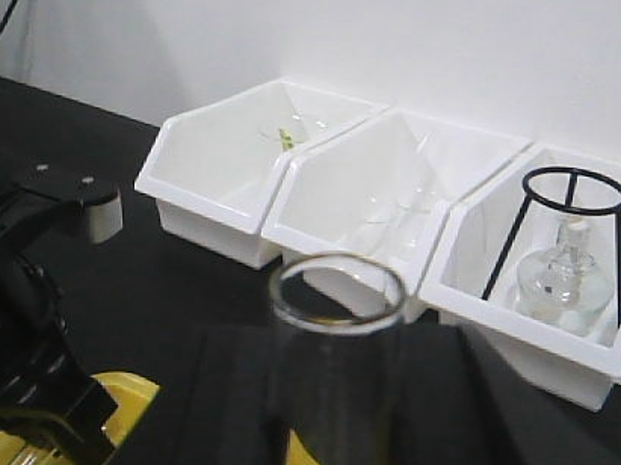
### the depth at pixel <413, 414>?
About 9.5 cm.

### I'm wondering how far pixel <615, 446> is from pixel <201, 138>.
About 47.9 cm.

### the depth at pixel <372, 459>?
About 9.4 cm.

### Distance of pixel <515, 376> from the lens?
About 9.8 cm.

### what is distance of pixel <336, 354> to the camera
About 9.0 cm.

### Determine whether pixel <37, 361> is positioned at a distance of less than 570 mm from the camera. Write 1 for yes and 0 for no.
1

